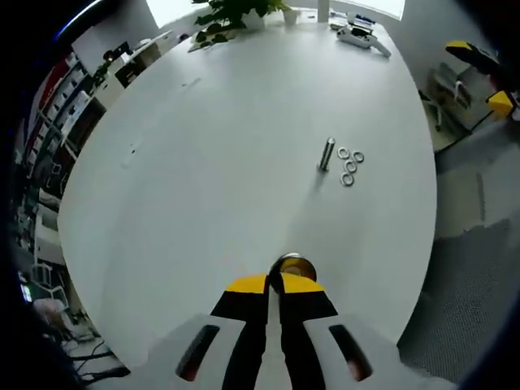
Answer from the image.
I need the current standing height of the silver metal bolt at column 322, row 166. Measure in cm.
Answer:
roughly 6.0 cm
